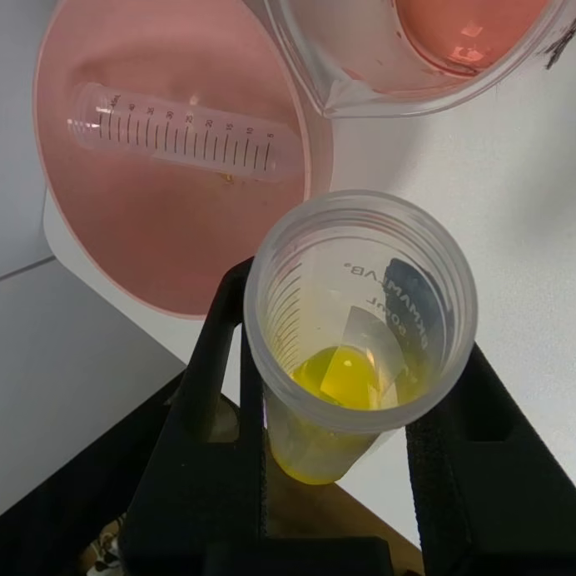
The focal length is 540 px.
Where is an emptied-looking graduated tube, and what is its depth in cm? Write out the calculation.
Pixel: (196, 136)
Opposite edges: (181, 163), (193, 105)
Apparent size = √((193 − 181)² + (163 − 105)²) = 59 px
Real size ≈ 2.7 cm
Depth = focal length × real size ÷ apparent size = 540 × 2.7 ÷ 59 = 24.7 cm
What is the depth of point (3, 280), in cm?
40.5
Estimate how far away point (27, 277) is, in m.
0.42
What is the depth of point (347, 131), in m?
0.27
